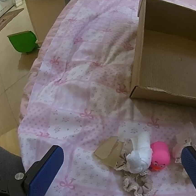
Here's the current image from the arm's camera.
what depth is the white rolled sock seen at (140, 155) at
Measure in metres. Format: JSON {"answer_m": 0.174}
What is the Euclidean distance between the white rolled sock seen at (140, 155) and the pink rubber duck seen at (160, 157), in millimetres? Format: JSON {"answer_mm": 32}
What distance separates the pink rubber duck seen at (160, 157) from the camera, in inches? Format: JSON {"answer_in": 6.8}
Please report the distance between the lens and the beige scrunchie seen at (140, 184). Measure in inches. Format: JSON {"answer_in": 6.7}
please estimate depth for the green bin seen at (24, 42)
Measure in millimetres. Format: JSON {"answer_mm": 951}
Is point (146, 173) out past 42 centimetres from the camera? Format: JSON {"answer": false}
